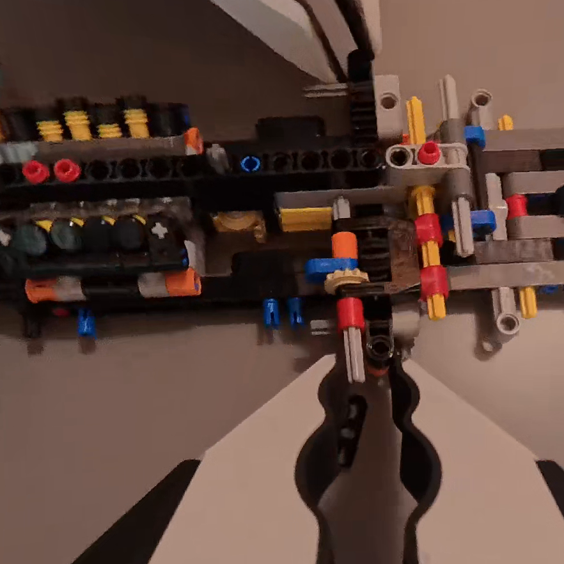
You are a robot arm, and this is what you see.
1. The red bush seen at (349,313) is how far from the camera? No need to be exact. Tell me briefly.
I'd say 14 centimetres.
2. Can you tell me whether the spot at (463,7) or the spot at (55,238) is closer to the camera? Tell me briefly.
The spot at (55,238) is nearer the lens.
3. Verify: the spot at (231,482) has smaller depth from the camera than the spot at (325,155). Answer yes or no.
yes
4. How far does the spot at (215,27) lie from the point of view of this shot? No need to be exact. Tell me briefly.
Looks like 22 centimetres.
